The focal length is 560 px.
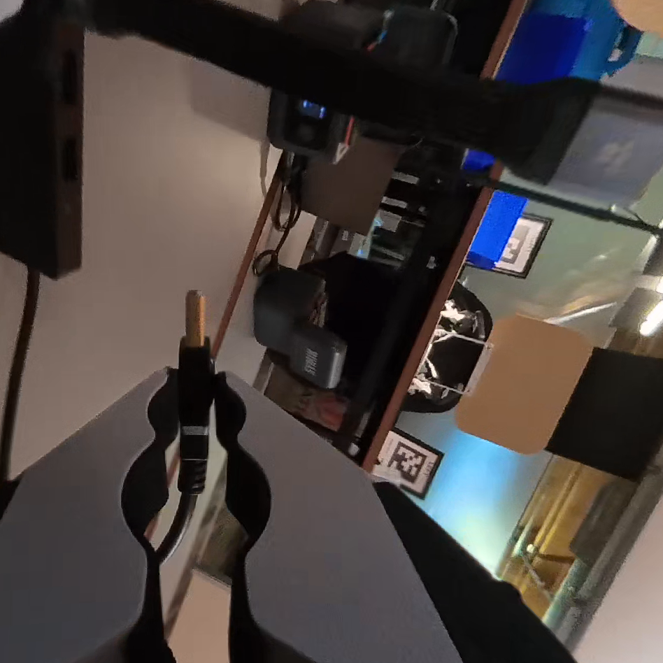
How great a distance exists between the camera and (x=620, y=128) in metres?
0.113

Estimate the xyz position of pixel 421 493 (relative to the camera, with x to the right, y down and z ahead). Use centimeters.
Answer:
(38.6, 75.7, 266.5)

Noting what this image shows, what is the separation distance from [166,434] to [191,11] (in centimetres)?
8.9

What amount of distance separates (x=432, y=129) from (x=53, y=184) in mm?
103

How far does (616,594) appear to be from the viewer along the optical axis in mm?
3643

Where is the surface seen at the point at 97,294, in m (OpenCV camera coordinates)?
(-0.110, -0.018, 0.253)

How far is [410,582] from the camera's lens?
77 millimetres

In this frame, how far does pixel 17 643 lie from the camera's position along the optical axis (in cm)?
5.7

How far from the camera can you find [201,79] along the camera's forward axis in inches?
11.34

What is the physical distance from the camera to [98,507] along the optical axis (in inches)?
3.19

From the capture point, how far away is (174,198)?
30.0 centimetres

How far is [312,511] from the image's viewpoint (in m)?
0.088

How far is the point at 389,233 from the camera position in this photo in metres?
4.489

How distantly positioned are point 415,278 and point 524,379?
1.287 feet

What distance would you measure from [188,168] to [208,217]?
47 mm

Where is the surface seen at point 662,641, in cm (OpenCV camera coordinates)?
(188.0, 184.7, 358.2)
